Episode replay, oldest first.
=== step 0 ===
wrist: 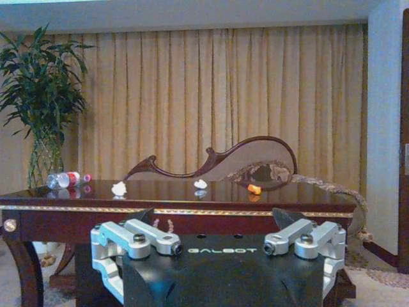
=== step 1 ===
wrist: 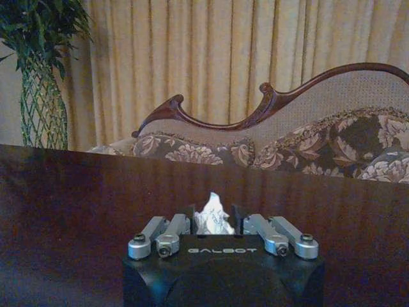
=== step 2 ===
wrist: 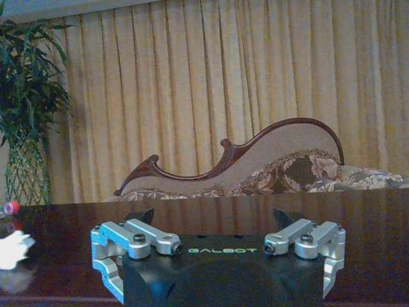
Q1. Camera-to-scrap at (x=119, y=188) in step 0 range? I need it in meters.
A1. It's roughly 0.88 m from the lens.

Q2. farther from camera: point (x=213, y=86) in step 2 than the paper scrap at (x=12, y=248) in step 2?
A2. yes

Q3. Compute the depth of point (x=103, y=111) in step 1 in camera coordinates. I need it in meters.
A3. Approximately 2.43 m.

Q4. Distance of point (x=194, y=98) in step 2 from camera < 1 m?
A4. no

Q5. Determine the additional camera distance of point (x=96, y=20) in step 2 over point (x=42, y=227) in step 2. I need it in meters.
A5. 1.96 m.

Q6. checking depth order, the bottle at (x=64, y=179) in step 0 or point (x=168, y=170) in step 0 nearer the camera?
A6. The bottle at (x=64, y=179) in step 0, it seems.

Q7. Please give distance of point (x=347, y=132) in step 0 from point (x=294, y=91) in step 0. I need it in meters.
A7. Roughly 0.76 m in a straight line.

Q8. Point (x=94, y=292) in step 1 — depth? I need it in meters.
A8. It's 0.16 m away.

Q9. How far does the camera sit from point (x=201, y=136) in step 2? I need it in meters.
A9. It's roughly 2.40 m from the lens.

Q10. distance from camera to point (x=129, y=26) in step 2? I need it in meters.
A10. Maybe 2.44 m.

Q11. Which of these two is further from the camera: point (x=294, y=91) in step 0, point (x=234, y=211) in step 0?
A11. Point (x=294, y=91) in step 0 is the farther one.

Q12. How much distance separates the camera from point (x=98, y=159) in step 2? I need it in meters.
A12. It's roughly 2.58 m from the lens.

